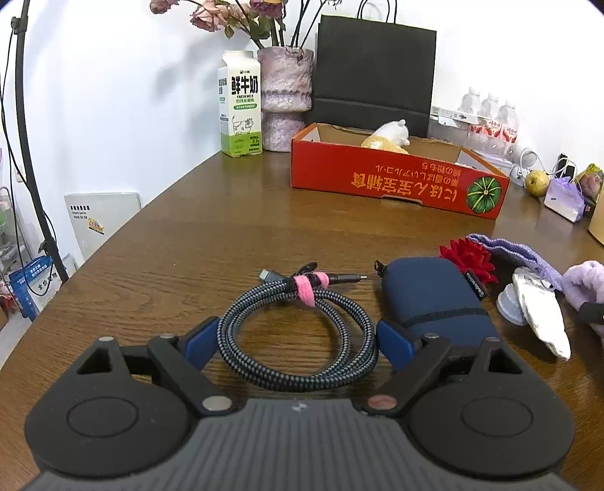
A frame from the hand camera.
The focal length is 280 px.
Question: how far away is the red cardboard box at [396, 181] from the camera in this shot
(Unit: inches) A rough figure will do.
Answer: 14 in

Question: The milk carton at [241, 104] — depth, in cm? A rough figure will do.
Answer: 51 cm

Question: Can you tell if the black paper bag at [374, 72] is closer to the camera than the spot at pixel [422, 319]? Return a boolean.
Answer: False

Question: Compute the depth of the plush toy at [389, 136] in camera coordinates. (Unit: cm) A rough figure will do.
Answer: 47 cm

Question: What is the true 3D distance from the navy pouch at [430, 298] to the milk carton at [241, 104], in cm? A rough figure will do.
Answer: 51 cm

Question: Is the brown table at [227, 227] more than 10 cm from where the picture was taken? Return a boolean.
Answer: True

